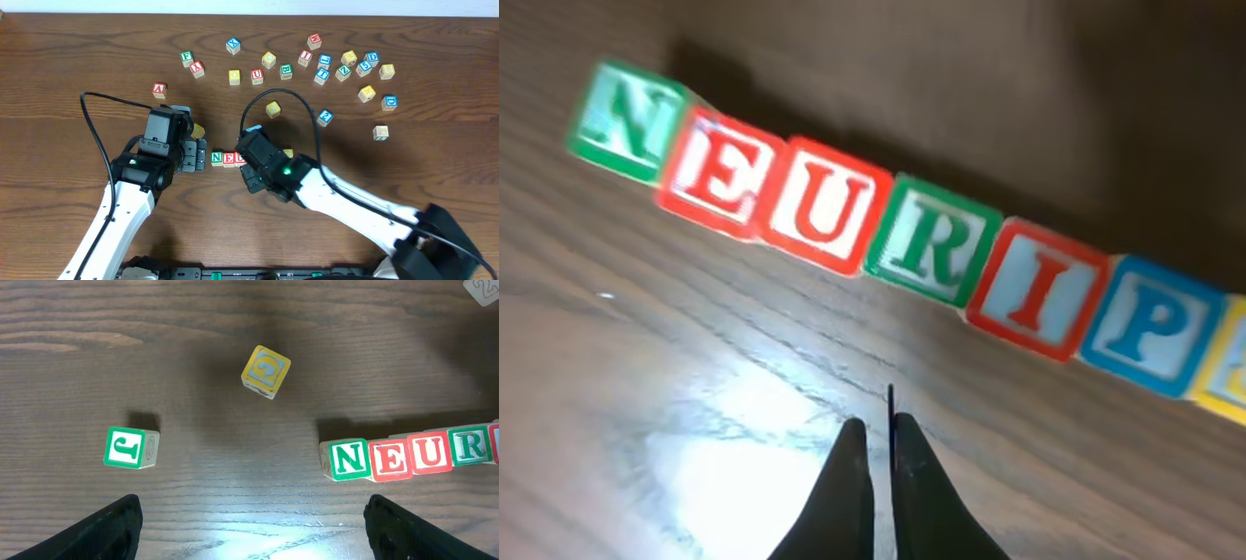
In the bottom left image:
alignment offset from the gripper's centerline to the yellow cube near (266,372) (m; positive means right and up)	(0.012, 0.020)
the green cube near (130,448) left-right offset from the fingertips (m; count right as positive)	-0.093
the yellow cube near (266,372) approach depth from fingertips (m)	0.121
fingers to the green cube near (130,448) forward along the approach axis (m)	0.095
